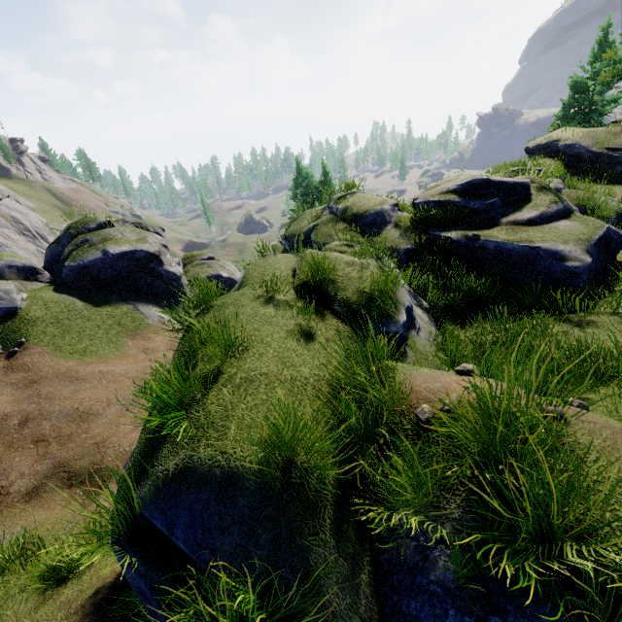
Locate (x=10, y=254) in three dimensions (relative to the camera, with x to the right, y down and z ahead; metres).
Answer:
(-14.36, -2.71, 14.84)

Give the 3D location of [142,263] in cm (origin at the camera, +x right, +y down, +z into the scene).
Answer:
(-959, -268, 1769)

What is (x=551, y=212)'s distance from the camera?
9.05 m

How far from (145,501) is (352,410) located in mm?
2336

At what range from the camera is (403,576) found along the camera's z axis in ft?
9.37

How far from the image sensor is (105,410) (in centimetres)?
1030

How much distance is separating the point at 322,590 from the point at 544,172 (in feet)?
64.9

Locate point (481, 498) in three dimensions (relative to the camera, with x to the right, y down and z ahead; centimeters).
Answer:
(147, 162, 269)

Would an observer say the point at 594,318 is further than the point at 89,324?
No

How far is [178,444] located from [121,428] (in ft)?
24.5

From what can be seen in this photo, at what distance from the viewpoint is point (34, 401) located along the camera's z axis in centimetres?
1047

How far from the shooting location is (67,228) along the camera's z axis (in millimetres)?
16953

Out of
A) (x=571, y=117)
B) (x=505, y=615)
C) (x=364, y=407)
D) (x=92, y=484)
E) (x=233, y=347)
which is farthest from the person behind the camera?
(x=571, y=117)

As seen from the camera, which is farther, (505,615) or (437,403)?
(437,403)

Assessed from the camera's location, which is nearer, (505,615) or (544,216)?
(505,615)

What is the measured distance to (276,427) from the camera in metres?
3.27

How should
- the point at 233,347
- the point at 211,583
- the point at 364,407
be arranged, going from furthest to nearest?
the point at 233,347 → the point at 364,407 → the point at 211,583

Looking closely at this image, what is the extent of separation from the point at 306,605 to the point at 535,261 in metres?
9.05

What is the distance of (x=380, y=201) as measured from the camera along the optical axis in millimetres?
11602

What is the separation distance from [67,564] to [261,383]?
5.31 metres

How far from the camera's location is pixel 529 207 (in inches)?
368

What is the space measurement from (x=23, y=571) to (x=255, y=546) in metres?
5.83

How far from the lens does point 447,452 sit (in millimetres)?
3084
